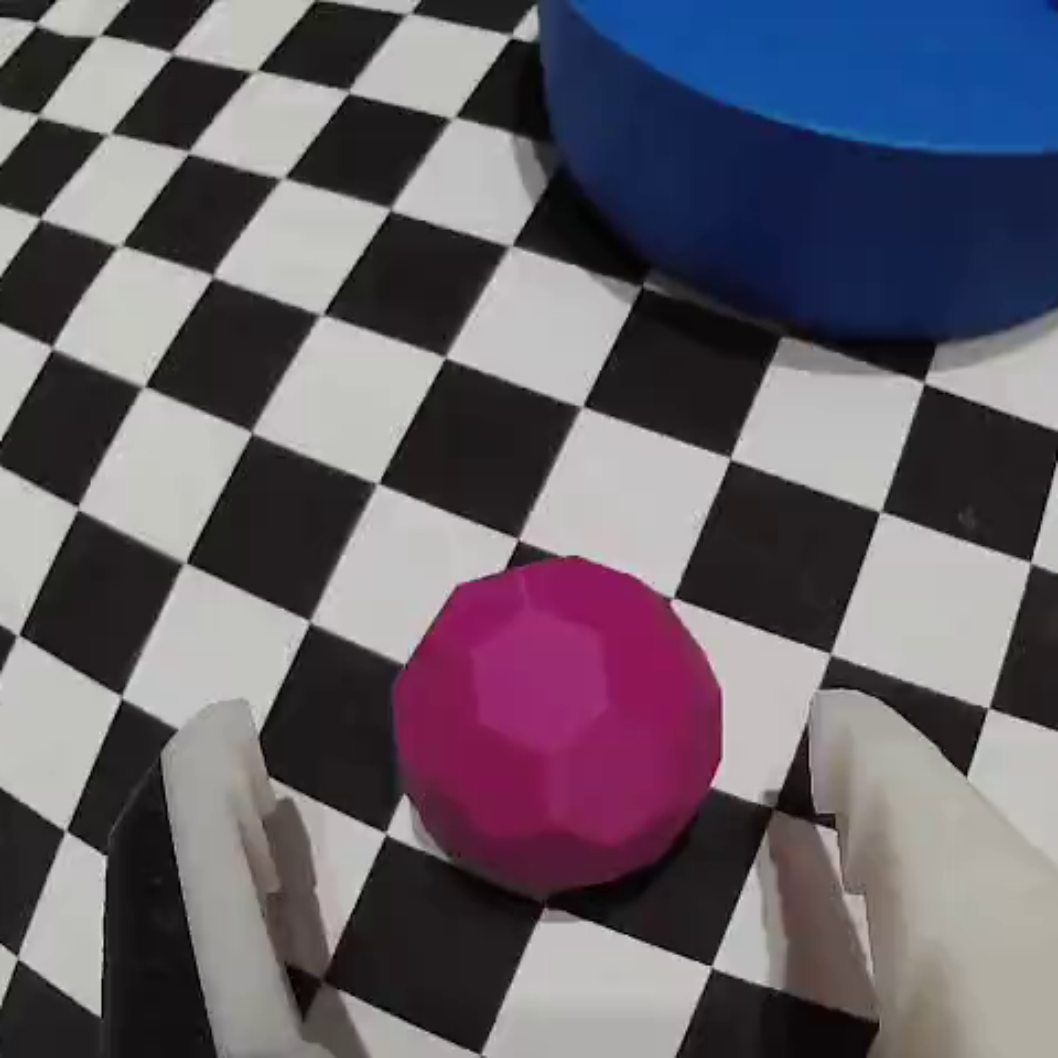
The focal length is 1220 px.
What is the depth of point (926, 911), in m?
0.09
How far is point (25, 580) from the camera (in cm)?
14.2
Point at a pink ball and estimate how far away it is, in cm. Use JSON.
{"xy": [558, 699], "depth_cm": 10.8}
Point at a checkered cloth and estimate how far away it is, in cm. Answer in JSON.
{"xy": [289, 353], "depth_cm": 15.8}
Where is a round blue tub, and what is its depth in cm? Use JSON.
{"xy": [851, 166], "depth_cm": 12.8}
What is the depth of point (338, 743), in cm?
13.7
